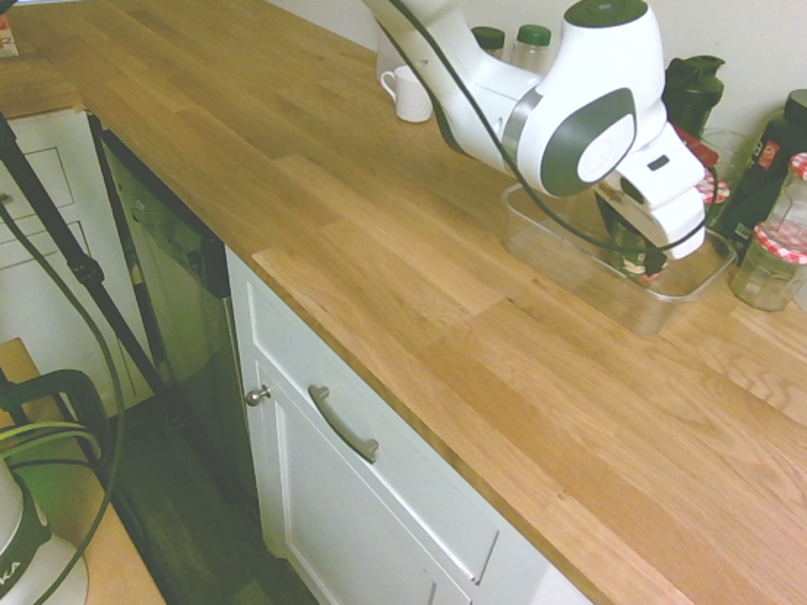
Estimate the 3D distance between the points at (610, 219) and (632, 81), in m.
0.26
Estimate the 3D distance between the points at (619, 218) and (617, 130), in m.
0.26
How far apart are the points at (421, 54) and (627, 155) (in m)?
0.22
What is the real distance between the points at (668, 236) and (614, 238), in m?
0.19
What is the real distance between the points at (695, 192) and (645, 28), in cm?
17.0
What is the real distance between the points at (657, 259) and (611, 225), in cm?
7.9
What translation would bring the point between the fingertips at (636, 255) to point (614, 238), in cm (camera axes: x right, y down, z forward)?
-2.2, -2.1, 1.6
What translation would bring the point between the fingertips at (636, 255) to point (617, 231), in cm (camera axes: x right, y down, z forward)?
-2.1, -3.0, 0.8
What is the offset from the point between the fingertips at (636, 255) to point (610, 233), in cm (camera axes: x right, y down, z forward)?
-3.0, -2.8, 1.0
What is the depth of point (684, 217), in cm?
55.0
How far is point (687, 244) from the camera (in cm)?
57.1
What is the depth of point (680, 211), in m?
0.55
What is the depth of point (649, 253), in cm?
65.7
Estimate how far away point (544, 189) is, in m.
0.50
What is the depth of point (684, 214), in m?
0.55
